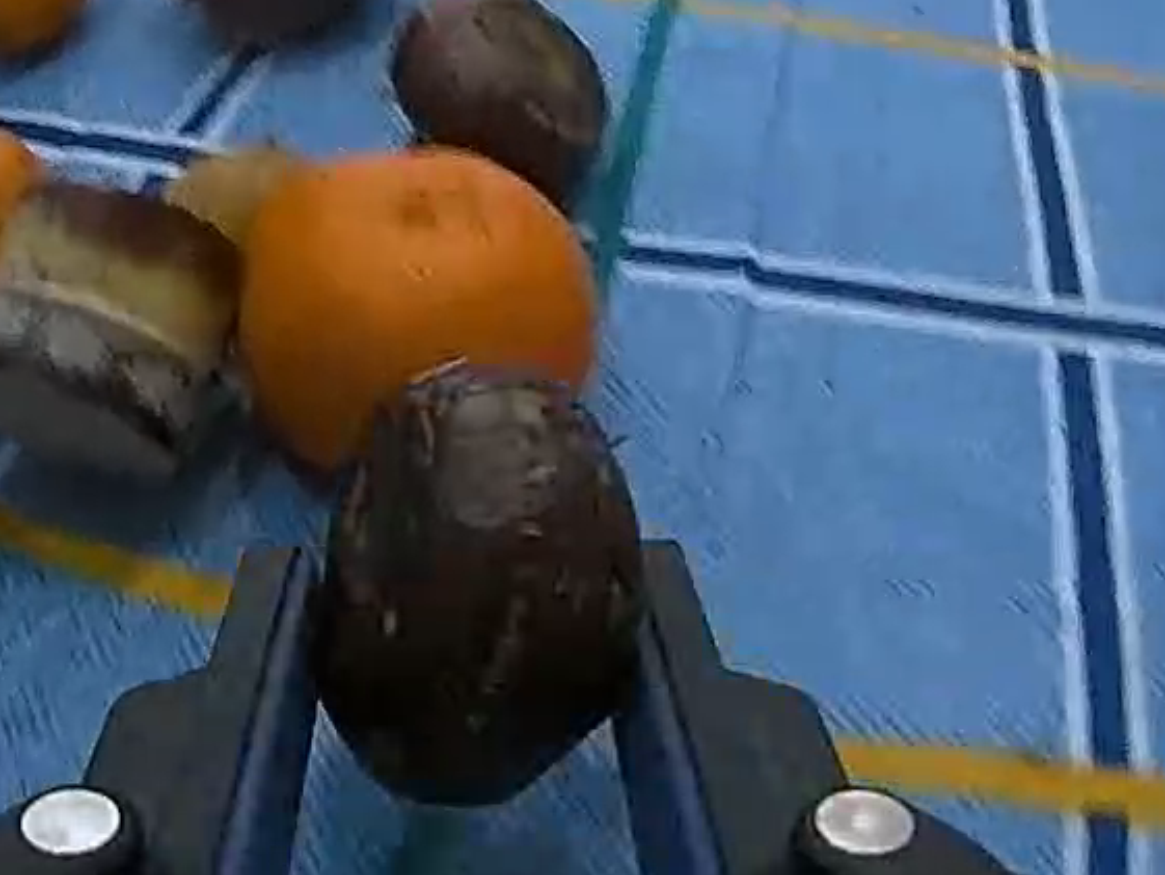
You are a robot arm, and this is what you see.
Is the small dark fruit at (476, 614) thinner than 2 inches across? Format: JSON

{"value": true}

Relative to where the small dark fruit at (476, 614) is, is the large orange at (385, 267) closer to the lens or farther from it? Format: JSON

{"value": "farther"}

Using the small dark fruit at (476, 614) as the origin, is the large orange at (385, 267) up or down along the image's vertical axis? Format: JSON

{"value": "up"}

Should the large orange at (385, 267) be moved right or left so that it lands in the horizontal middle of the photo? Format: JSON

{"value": "right"}

